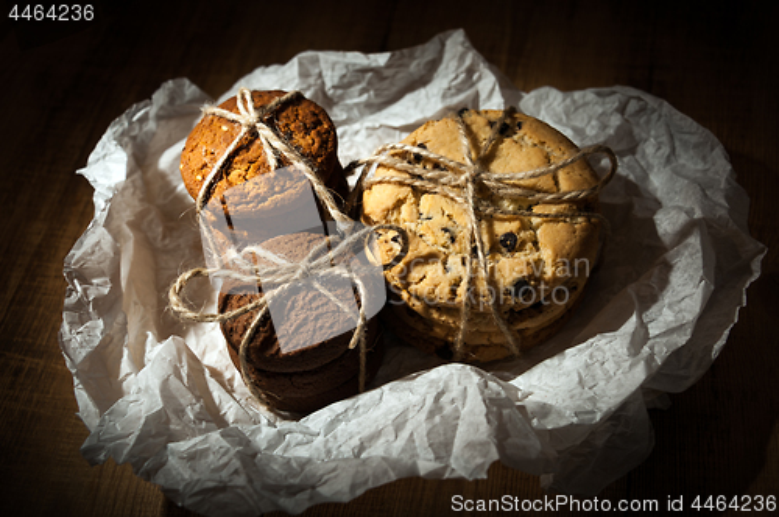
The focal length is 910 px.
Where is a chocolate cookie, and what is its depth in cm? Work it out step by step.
Pixel: (505, 235)
Edges: (468, 357), (511, 114)
Span in the image = sqrt((511 - 468)^2 + (357 - 114)^2) = 247 px
Actual span ≈ 9.5 cm
Distance = focal length * actual span / span in the image = 910 * 9.5 / 247 = 35.0 cm
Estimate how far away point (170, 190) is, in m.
0.422
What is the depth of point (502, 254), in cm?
34.6
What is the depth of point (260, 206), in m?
0.349
